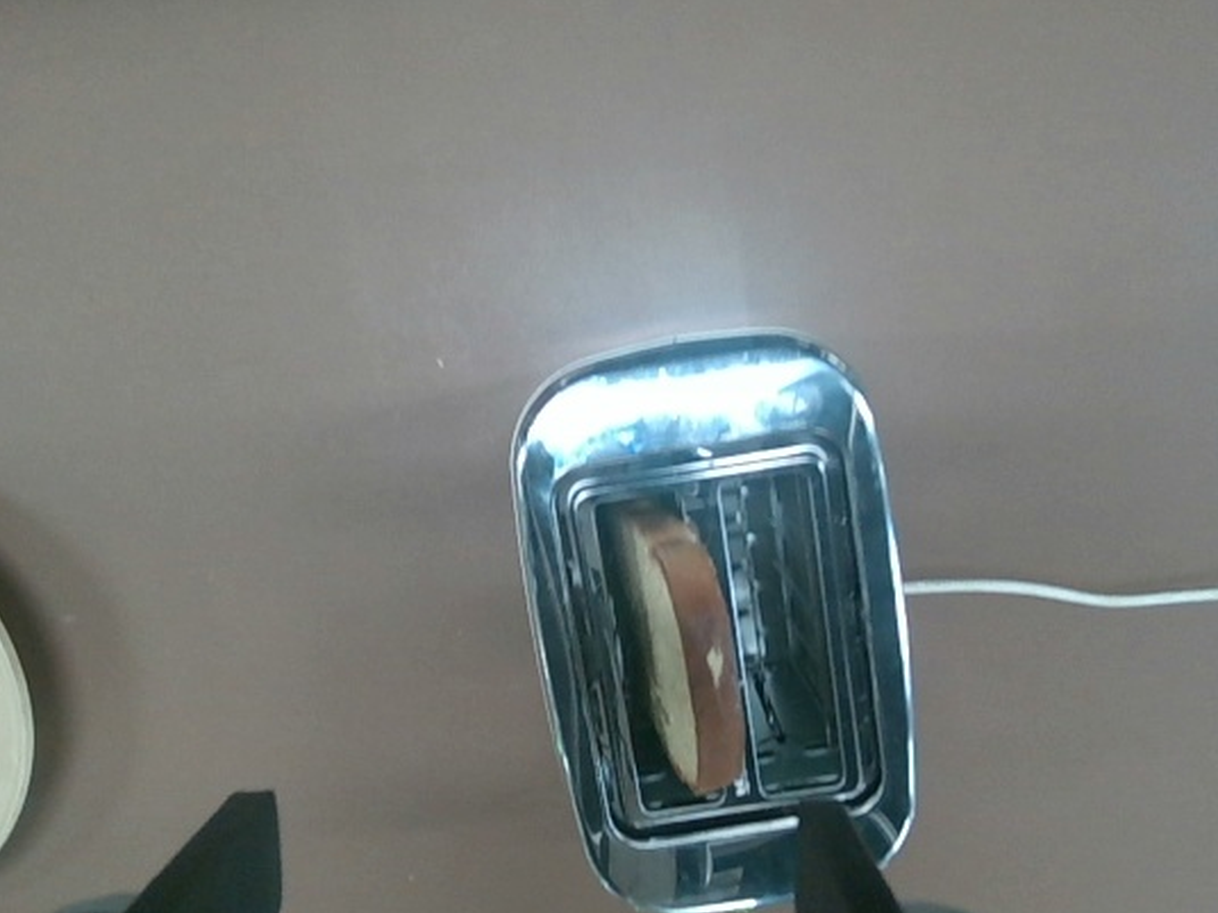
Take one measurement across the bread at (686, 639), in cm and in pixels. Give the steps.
Actual size: about 11.1 cm
Endpoints: (665, 513), (712, 793)
Apparent size = sqrt((712 - 665)^2 + (793 - 513)^2) = 284 px
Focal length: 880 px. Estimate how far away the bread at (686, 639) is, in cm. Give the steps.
Distance = focal length * actual size / apparent size = 880 * 11.1 / 284 = 34.4 cm
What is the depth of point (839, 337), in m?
0.53
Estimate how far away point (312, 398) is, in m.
0.54
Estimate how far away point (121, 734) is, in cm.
57.4
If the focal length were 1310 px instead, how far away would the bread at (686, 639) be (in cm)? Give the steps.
Distance = focal length * actual size / apparent size = 1310 * 11.1 / 284 = 51.2 cm
